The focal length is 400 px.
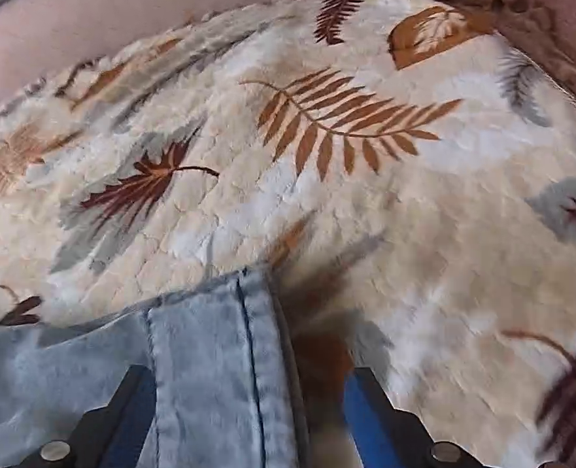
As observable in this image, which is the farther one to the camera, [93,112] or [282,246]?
[93,112]

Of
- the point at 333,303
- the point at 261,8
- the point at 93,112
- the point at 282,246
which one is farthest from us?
the point at 261,8

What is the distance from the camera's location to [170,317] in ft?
0.586

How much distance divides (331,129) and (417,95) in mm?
83

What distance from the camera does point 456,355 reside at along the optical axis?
169 millimetres

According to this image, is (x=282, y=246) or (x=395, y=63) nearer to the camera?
(x=282, y=246)

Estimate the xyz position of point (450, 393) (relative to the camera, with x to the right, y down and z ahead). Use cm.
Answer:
(7.4, 6.9, 15.9)

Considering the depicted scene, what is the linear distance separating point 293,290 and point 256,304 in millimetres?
39

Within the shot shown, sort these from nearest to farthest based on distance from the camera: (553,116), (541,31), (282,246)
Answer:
(282,246), (553,116), (541,31)

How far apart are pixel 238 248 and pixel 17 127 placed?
432 millimetres

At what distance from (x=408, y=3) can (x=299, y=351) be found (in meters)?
0.449

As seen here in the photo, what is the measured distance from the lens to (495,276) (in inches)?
7.55

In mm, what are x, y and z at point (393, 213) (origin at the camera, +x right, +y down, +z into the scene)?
(63, -13, 234)

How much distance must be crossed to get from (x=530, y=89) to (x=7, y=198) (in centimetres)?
51.1

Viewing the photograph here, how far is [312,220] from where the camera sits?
24.2cm

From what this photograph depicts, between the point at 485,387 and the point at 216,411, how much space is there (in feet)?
0.390

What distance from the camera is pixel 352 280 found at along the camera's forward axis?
209 mm

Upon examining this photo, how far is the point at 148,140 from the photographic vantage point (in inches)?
13.27

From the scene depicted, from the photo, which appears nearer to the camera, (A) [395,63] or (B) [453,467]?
(B) [453,467]

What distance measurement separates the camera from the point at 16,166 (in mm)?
378

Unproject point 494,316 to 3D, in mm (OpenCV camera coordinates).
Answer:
(103, 38, 178)

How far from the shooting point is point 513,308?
178 millimetres

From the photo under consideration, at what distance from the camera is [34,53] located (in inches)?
20.78
